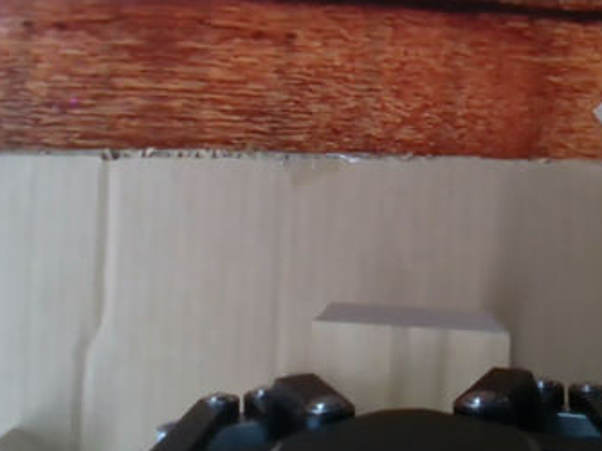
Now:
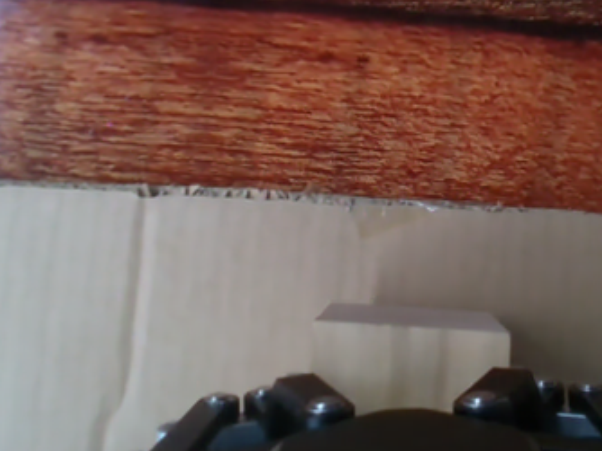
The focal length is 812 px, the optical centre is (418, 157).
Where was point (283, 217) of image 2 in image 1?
[227, 173]
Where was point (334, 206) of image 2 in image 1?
[270, 161]
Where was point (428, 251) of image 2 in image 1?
[351, 196]
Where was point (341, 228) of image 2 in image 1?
[277, 179]
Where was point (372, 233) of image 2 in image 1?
[303, 183]
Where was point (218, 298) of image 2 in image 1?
[176, 242]
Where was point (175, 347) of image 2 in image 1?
[141, 284]
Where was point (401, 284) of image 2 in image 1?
[329, 224]
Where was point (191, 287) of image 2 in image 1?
[152, 234]
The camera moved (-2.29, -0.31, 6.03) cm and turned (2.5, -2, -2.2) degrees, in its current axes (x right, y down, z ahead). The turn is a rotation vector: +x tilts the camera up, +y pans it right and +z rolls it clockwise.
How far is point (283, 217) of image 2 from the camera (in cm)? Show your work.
In image 1: (227, 173)
Lens distortion: small
Corrected for the turn = (227, 173) rotated by (-2.5, 2, 2.2) degrees = (255, 201)
Parallax in x = 255 − 283 = -28 px
Pixels from centre = 255 − 418 = -163 px
Depth = (focal length × move right − pixels from centre × move ahead) / parallax = (812 × (-2.29) − (-163) × 6.03) / (-28) = (-1859.48 − (-982.89)) / (-28) = -876.59 / (-28) = 31.3 cm
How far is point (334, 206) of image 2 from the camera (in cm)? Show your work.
In image 1: (270, 161)
Lens distortion: small
Corrected for the turn = (270, 161) rotated by (-2.5, 2, 2.2) degrees = (298, 191)
Parallax in x = 298 − 334 = -36 px
Pixels from centre = 298 − 418 = -120 px
Depth = (focal length × move right − pixels from centre × move ahead) / parallax = (812 × (-2.29) − (-120) × 6.03) / (-36) = (-1859.48 − (-723.6)) / (-36) = -1135.88 / (-36) = 31.6 cm
